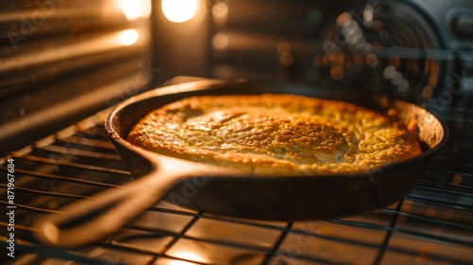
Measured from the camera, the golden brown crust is 0.60 metres away.
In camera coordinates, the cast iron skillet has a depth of 0.49 metres.
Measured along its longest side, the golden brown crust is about 0.23 metres.
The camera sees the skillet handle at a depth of 0.43 metres.
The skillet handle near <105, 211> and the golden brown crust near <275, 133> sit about 0.21 metres from each other.
